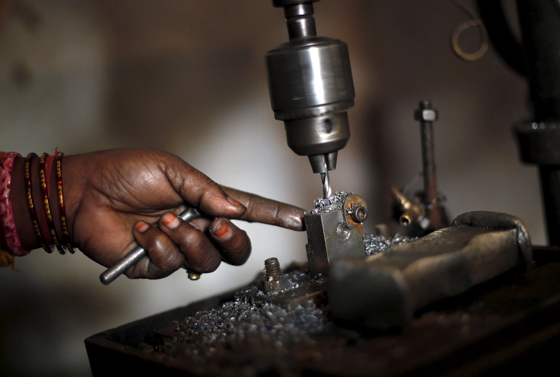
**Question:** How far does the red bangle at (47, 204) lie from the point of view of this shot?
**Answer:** I'd estimate 20.3 inches.

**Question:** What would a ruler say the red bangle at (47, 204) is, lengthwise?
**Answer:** Roughly 2.6 inches.

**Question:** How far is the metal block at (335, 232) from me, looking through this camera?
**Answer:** I'd estimate 18.8 inches.

